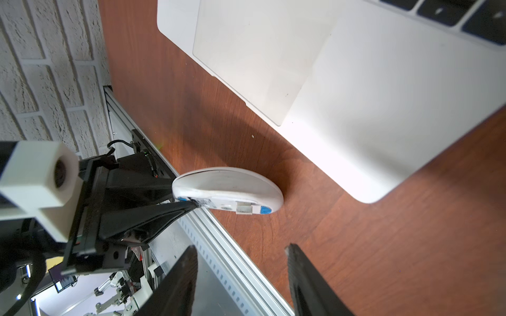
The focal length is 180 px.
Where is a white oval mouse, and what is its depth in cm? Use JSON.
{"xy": [222, 188], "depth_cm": 15.3}
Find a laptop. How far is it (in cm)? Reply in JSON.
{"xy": [394, 80], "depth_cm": 9.9}
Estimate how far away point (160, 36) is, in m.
0.254
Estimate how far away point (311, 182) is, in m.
0.160
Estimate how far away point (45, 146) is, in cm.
11.2
